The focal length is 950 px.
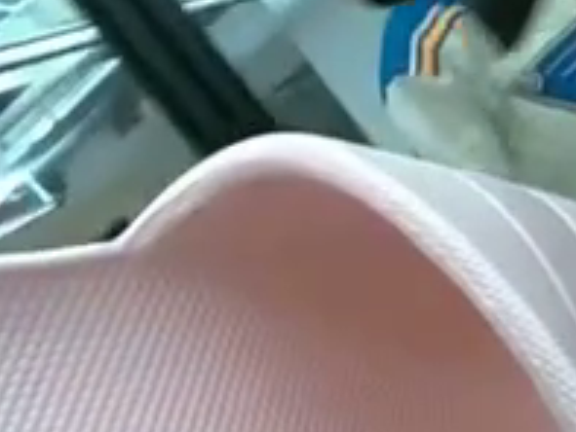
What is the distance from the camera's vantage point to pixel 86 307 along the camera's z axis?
16.5cm

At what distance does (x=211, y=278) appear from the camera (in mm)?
163

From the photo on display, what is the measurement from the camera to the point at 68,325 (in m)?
0.164

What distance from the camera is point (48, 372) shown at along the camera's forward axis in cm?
16.3

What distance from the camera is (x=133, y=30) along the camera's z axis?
1.644 feet

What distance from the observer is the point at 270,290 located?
6.41 inches

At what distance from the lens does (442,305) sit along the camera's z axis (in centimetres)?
15.1

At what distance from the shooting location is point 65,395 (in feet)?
0.535

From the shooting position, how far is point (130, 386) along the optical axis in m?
0.164
